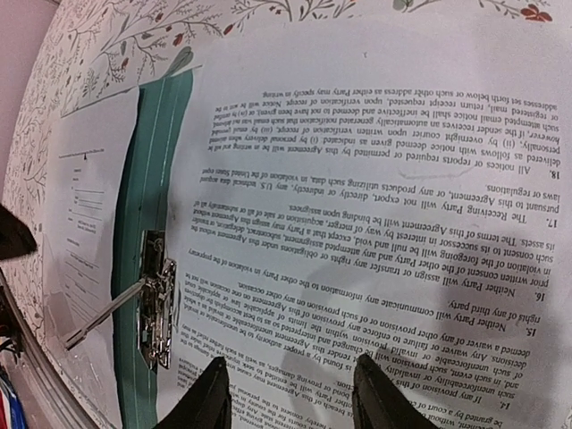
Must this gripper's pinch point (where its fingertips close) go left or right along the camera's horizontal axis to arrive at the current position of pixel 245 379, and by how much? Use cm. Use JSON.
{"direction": "left", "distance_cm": 2.3}

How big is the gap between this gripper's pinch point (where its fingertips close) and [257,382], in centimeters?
5.4

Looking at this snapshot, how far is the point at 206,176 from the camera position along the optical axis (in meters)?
0.159

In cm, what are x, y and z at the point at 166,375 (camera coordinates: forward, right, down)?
(16.7, -7.8, 10.5)

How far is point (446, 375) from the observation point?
3.73 inches

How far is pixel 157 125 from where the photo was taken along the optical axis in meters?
0.187

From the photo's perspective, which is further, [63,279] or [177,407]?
[63,279]

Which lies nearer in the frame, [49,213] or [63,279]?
[63,279]

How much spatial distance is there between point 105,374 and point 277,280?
20.3 cm

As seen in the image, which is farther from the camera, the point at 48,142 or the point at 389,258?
the point at 48,142

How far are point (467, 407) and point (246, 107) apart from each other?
0.173 meters

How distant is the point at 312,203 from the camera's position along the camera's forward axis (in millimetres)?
130

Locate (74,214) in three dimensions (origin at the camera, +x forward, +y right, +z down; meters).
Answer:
(0.244, -0.204, 0.001)

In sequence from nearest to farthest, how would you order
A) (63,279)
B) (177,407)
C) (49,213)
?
1. (177,407)
2. (63,279)
3. (49,213)

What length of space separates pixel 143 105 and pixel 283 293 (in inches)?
6.66

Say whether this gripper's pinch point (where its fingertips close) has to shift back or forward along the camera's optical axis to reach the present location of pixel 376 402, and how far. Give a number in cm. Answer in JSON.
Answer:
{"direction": "back", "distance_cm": 2.8}

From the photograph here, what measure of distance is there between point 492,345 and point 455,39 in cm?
12.5

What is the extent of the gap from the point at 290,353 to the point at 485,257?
0.301 ft

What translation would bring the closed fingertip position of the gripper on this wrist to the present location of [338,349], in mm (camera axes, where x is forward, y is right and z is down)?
(25, 20, 5)

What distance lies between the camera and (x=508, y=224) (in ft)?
0.300

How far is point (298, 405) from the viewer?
12.4 centimetres

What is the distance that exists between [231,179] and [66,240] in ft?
0.738

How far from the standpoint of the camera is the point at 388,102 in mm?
117

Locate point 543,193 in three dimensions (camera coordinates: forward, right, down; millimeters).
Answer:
(85, 95, -7)

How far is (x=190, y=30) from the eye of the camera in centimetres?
18.5

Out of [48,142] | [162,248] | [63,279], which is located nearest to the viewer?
[162,248]

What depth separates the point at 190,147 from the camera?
6.60 inches
